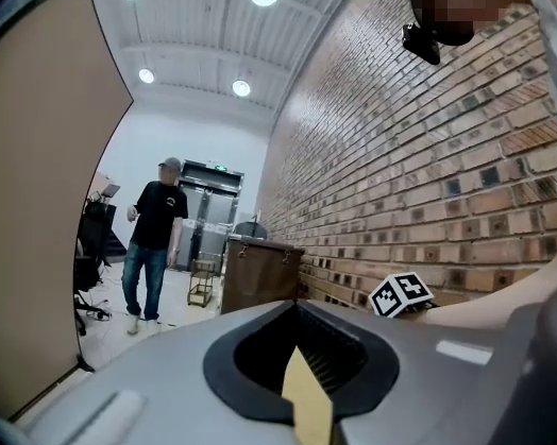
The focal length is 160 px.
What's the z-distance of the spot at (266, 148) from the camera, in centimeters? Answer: 491.9
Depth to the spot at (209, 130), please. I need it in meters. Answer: 4.404
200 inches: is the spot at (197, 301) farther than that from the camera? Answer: no
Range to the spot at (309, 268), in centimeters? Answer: 96.1
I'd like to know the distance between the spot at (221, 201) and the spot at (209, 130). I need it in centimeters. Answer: 229.0
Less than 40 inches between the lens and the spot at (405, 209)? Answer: yes
